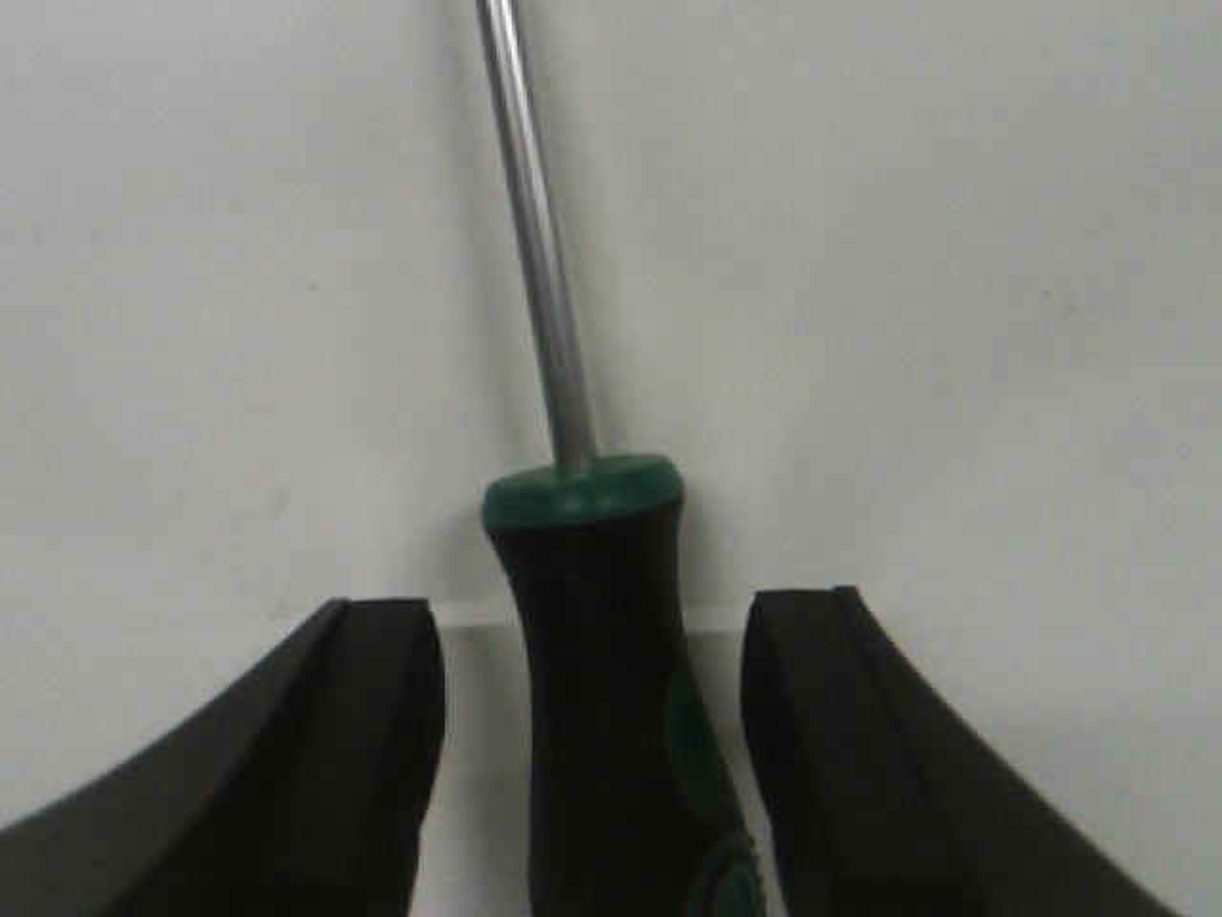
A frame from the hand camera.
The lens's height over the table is 6 inches.
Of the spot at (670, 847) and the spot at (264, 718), the spot at (264, 718) is higher.
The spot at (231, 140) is 0 inches above the table.
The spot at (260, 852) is 3 inches above the table.
